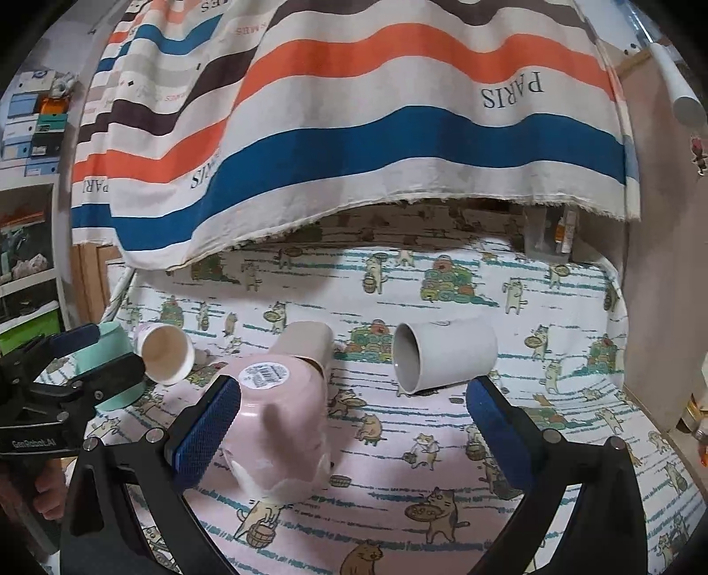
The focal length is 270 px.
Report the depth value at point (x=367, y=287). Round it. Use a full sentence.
Point (x=367, y=287) lies at roughly 37 centimetres from the camera.
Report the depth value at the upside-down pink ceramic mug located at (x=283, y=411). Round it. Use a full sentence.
The upside-down pink ceramic mug located at (x=283, y=411) lies at roughly 14 centimetres from the camera.
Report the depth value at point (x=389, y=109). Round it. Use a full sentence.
Point (x=389, y=109) lies at roughly 26 centimetres from the camera.
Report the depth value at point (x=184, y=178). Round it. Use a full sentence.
Point (x=184, y=178) lies at roughly 37 centimetres from the camera.
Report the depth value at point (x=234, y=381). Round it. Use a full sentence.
Point (x=234, y=381) lies at roughly 10 centimetres from the camera.
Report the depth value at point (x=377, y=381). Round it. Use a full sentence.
Point (x=377, y=381) lies at roughly 32 centimetres from the camera.
